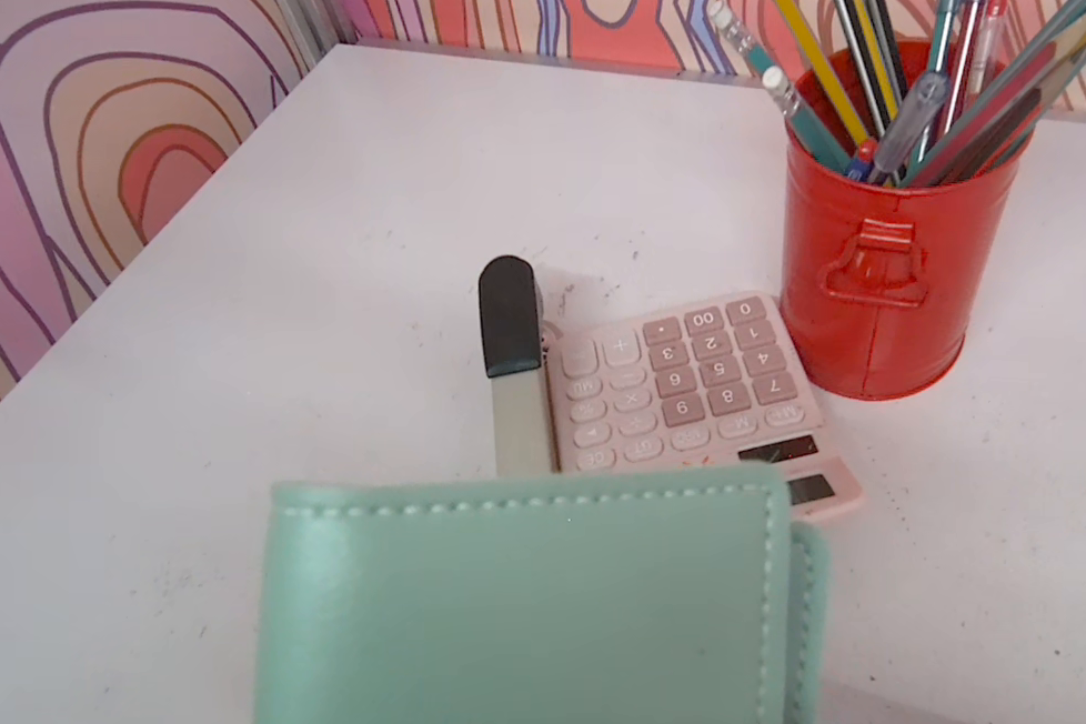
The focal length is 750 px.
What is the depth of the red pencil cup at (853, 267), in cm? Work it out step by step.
Physical span ≈ 8.1 cm
Endpoints: (784, 260), (978, 281)
Span in the image = √((978 - 784)² + (281 - 260)²) = 195 px
Distance from the camera = focal length · physical span / span in the image = 750 · 8.1 / 195 = 31.2 cm
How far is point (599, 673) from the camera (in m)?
0.093
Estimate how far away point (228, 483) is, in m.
0.387
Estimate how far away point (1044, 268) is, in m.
0.390
